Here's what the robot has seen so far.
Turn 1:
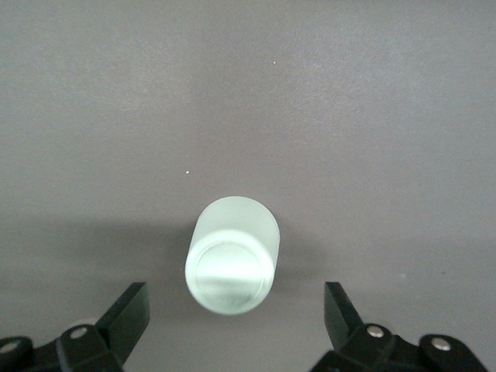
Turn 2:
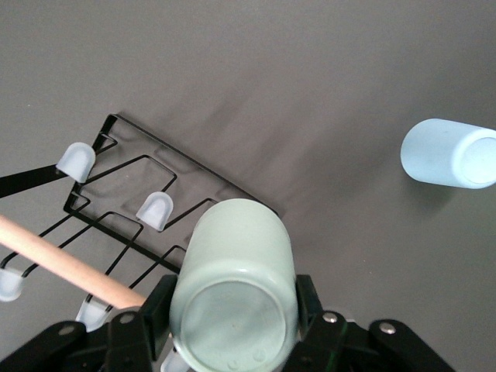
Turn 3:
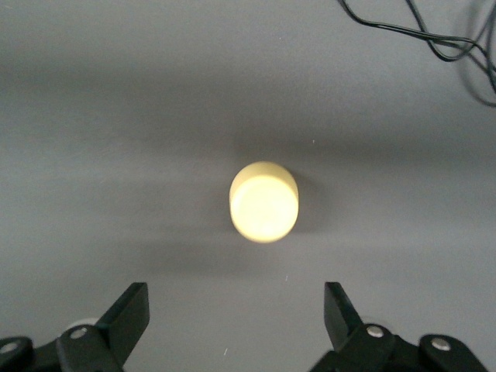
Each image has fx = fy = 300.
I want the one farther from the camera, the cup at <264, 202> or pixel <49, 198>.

pixel <49, 198>

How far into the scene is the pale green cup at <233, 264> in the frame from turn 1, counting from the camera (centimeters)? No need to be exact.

17 cm

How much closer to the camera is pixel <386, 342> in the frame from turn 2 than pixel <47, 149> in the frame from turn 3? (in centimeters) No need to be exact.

24 cm

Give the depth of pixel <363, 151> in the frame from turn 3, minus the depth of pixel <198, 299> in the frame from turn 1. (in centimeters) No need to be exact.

15 cm

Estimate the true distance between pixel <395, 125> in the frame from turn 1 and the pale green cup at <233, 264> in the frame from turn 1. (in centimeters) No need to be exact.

19 cm

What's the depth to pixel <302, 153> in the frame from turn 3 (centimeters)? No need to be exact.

33 cm

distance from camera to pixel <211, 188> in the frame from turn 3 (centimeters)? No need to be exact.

34 cm

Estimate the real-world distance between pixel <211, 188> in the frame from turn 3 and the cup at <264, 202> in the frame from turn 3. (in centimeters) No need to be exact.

11 cm

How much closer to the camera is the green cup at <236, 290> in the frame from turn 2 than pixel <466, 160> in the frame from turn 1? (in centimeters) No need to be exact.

14 cm

